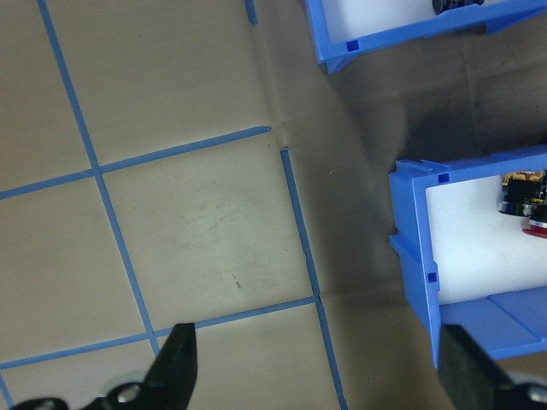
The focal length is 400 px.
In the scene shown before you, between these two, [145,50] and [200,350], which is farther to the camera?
[200,350]

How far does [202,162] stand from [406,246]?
10.77 inches

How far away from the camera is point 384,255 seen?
0.529 m

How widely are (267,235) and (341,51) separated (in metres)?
0.259

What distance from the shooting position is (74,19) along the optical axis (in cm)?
48.1

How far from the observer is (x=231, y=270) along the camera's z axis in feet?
1.769

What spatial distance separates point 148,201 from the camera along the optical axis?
0.523 m

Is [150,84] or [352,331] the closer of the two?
[150,84]

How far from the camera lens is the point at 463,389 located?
120mm

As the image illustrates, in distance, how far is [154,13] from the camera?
47.7cm

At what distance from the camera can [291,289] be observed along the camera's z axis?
1.779 ft

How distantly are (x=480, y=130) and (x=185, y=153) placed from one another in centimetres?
37.3

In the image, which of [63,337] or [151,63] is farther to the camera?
[63,337]

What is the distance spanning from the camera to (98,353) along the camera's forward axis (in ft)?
1.873

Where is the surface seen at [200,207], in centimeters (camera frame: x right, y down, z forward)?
(-10.1, 0.3, 52.3)

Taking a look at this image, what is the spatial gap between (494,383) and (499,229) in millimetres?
455

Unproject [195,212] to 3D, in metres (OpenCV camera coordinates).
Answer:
(-0.108, 0.009, 0.524)

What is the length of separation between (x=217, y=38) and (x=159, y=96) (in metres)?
0.102

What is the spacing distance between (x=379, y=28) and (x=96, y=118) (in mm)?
364

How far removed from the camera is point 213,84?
491 mm

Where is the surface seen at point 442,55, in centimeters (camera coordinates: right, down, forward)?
(19.9, -18.1, 47.6)
